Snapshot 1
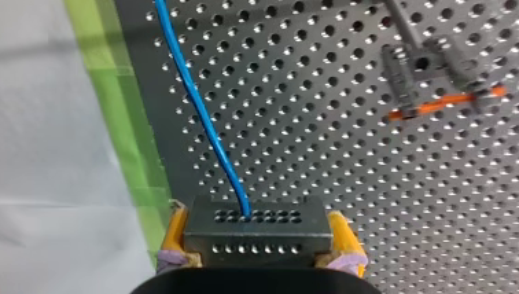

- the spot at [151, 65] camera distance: 34.0 centimeters.
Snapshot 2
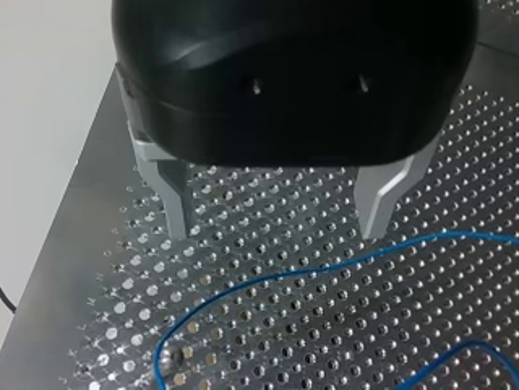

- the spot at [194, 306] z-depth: 39.7 centimeters.
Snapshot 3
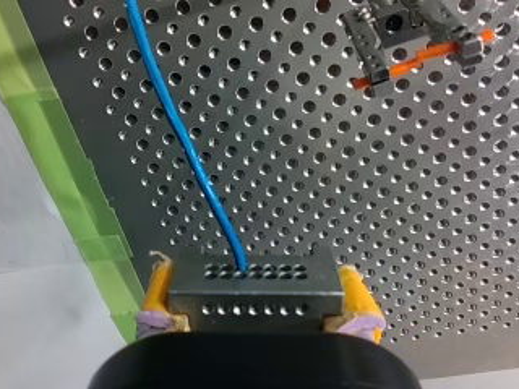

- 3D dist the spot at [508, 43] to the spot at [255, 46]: 15.2 centimeters.
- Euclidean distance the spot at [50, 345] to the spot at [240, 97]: 33.7 centimeters.
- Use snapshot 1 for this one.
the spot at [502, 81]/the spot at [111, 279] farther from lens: The spot at [111, 279].
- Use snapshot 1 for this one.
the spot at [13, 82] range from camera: 37.2 centimeters.
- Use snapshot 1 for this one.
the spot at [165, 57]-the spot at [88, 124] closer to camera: The spot at [165, 57].
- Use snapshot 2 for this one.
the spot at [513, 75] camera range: 58.7 centimeters.
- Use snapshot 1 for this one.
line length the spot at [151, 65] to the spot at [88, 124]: 9.5 centimeters.
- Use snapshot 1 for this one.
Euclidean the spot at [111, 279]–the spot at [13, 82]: 26.6 centimeters.
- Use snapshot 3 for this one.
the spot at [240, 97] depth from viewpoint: 32.7 centimeters.
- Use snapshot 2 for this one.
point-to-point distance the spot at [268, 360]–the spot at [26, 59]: 34.9 centimeters.
